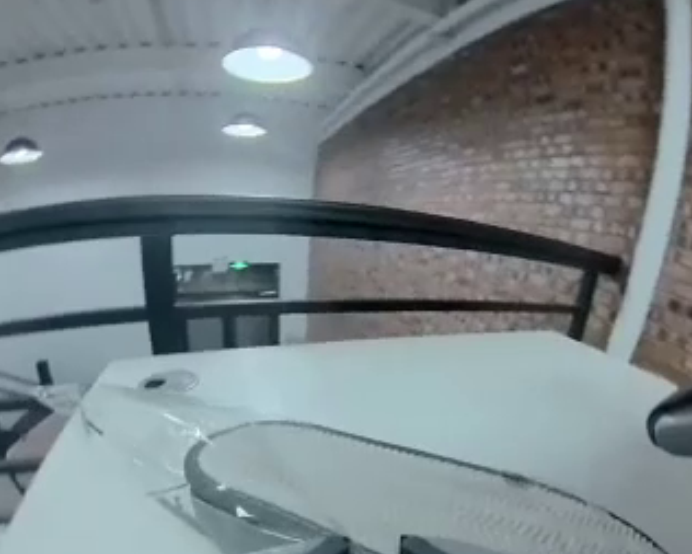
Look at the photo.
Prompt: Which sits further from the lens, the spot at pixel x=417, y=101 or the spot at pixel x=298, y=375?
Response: the spot at pixel x=417, y=101

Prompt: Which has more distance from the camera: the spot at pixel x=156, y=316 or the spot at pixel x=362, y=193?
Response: the spot at pixel x=362, y=193

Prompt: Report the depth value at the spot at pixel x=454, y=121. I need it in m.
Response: 2.29 m

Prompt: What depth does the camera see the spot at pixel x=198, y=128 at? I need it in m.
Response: 4.85 m

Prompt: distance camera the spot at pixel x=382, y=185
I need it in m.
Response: 3.36 m

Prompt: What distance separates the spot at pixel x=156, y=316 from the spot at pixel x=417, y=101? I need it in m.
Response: 2.84 m

